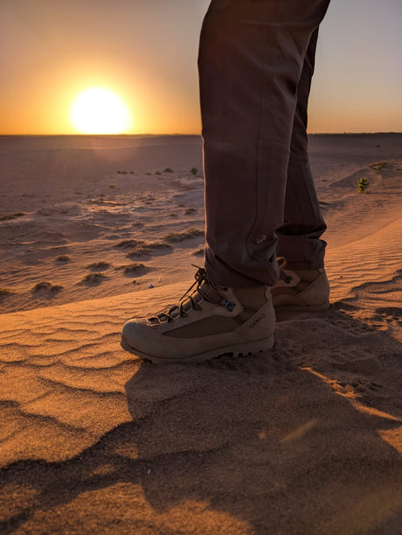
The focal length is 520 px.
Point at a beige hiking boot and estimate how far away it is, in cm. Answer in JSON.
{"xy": [205, 326], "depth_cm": 98.7}
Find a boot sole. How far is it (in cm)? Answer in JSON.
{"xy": [210, 354], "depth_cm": 99.6}
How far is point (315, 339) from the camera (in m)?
1.081
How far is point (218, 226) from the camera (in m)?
0.914
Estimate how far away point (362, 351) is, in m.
1.020
